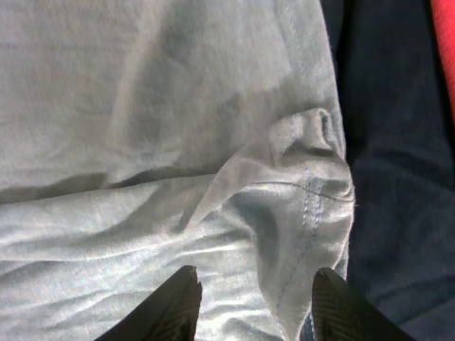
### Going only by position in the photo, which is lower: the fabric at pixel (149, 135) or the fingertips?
the fingertips

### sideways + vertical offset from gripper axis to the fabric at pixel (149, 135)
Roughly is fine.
55mm to the left, 21mm up

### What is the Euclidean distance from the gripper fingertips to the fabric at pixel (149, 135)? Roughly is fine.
98mm

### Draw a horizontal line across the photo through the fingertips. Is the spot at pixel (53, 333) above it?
no

